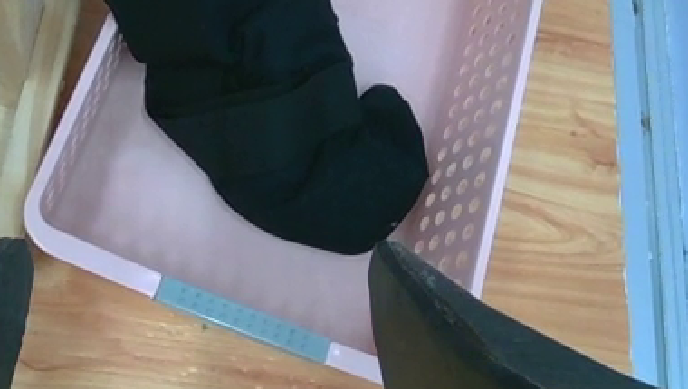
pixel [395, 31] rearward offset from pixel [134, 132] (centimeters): 8.6
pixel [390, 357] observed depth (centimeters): 13.3
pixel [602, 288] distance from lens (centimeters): 51.5
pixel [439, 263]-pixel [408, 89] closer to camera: pixel [439, 263]
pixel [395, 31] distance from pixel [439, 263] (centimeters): 16.4
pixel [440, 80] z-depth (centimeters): 50.4
